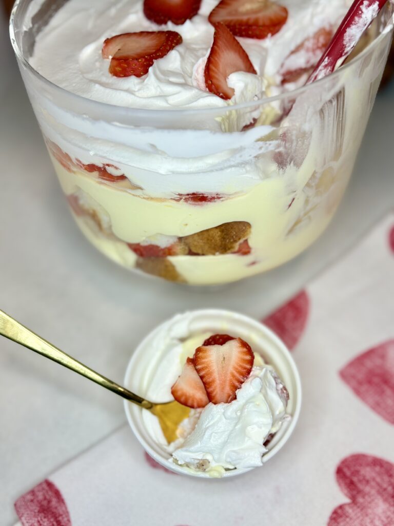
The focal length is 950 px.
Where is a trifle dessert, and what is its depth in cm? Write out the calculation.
Location: (214, 393)
Edges: (137, 349), (288, 435)
Span in pixels = √((288 - 137)² + (435 - 349)²) = 174 px
Actual span ≈ 8.9 cm
Depth = focal length · actual span / span in pixels = 950 · 8.9 / 174 = 48.6 cm
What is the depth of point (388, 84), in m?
0.712
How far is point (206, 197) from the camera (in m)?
0.465
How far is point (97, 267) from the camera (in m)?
0.613
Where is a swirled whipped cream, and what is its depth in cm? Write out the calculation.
Location: (236, 426)
Edges: (191, 468), (281, 384)
Span in pixels = √((281 - 191)² + (468 - 384)²) = 123 px
Actual span ≈ 6.1 cm
Depth = focal length · actual span / span in pixels = 950 · 6.1 / 123 = 47.1 cm
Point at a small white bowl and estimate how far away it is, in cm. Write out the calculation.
Location: (198, 326)
Edges: (124, 401), (289, 353)
Span in pixels = √((289 - 124)² + (401 - 353)²) = 172 px
Actual span ≈ 9.4 cm
Depth = focal length · actual span / span in pixels = 950 · 9.4 / 172 = 51.9 cm
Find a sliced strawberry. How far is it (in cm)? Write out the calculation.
Location: (138, 51)
Edges: (103, 57), (181, 37)
Span in pixels = √((181 - 103)² + (57 - 37)²) = 81 px
Actual span ≈ 4.2 cm
Depth = focal length · actual span / span in pixels = 950 · 4.2 / 81 = 49.3 cm
